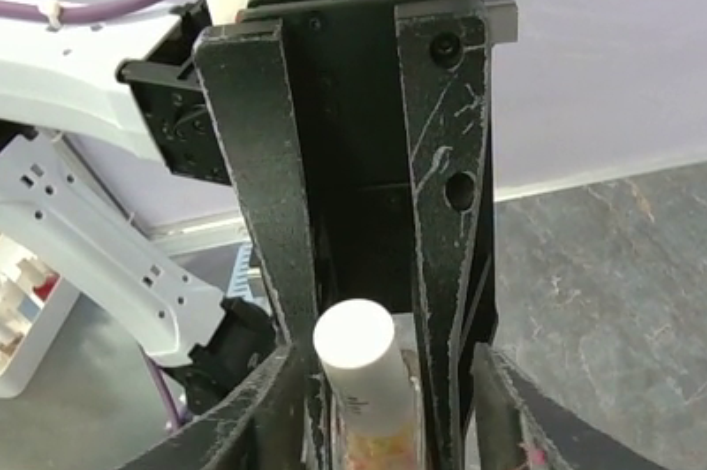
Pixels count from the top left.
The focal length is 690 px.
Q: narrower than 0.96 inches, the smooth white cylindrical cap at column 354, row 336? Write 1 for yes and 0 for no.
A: 1
